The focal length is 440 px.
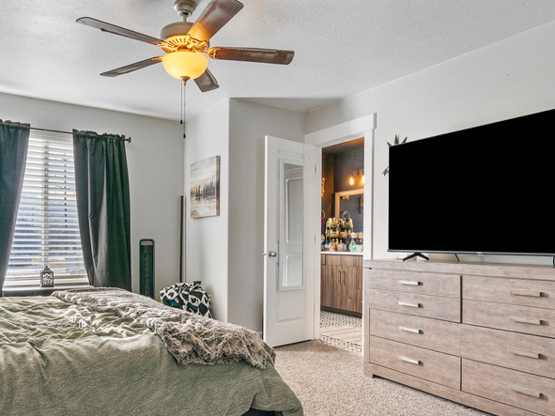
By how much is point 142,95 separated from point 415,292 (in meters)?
3.01

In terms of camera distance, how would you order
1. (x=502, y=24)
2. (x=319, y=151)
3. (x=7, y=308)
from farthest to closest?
(x=319, y=151) > (x=502, y=24) > (x=7, y=308)

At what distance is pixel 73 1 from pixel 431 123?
2.74 meters

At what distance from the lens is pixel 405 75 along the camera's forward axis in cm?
398

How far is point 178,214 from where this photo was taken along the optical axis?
5.13 metres

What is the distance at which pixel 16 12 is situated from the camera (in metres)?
2.61

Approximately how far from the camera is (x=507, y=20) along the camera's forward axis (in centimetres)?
311

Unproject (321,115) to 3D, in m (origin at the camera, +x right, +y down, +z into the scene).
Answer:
(0.43, -0.95, 4.86)

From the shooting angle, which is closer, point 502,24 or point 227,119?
point 502,24

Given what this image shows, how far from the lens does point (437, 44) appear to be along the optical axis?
342 centimetres

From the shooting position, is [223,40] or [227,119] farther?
[227,119]

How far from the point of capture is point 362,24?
3.07 meters

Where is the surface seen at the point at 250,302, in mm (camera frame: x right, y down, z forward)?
(-297, 985, 4517)

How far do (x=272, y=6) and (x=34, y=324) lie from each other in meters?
2.25

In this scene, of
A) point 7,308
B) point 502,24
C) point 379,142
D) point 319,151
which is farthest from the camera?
point 319,151

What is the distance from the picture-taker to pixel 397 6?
9.40 feet

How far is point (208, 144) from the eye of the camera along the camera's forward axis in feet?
15.7

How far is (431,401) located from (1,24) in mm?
3746

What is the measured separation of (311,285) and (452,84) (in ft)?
7.31

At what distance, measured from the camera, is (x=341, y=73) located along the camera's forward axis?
3.90 m

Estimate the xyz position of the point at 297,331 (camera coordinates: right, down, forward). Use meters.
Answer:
(0.18, 1.27, 4.53)

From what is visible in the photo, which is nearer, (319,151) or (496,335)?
(496,335)

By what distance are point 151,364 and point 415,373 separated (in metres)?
2.20
